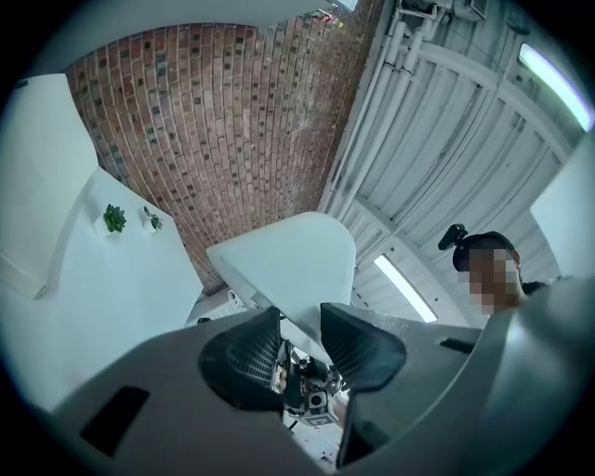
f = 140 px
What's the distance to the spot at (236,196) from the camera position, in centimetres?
Approximately 122.3 cm.
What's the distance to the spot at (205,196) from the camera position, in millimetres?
1013 mm from the camera.
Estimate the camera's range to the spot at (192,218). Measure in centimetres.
Maybe 106.1 cm.
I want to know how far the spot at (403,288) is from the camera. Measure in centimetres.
It's 158.4 cm away.
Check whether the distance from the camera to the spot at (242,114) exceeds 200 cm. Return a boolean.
False
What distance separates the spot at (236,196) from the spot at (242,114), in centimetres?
I'd say 69.4 cm.
